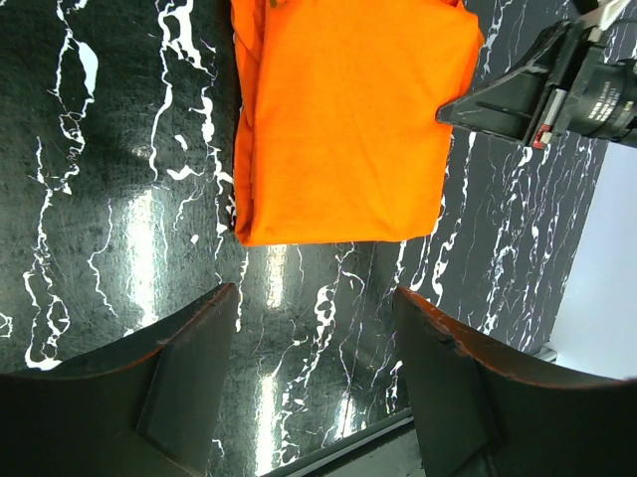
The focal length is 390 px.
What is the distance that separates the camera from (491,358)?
0.256 feet

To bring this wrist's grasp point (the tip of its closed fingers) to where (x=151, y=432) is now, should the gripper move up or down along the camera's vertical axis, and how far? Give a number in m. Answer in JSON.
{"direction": "down", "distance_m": 0.018}

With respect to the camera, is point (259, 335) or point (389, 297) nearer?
point (259, 335)

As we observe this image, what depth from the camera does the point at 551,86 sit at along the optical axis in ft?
1.038

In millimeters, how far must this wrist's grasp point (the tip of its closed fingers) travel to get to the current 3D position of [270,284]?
185

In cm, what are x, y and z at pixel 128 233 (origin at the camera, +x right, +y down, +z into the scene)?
(-12.5, -0.6, 25.2)

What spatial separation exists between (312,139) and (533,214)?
0.426m

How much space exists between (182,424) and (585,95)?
0.371 meters

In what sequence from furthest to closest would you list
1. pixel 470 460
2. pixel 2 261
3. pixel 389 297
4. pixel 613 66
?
pixel 389 297 → pixel 613 66 → pixel 2 261 → pixel 470 460

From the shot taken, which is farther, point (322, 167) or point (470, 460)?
point (322, 167)

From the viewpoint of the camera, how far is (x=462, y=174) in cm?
43.8

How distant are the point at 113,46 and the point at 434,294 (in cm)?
40.4

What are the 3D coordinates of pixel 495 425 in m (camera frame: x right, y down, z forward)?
(0.029, 0.030, 0.063)

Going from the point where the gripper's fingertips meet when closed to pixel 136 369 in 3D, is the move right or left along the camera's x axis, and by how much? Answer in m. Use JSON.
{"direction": "left", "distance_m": 0.031}

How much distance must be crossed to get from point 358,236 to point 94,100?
0.217 metres

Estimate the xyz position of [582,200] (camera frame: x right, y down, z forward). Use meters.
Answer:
(0.445, -0.071, 0.651)

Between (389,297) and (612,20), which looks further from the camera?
(389,297)

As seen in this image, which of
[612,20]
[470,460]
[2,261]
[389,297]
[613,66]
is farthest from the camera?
[389,297]

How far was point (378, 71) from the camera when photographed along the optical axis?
301mm

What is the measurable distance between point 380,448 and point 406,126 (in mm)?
406

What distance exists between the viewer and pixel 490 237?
51.1 centimetres

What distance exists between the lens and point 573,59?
31.0 centimetres

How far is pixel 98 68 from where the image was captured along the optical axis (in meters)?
0.217

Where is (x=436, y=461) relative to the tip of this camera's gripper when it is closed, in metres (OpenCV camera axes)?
(0.031, 0.035, -0.054)

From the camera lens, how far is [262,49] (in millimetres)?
251

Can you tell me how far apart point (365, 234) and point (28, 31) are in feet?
0.855

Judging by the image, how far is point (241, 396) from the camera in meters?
0.346
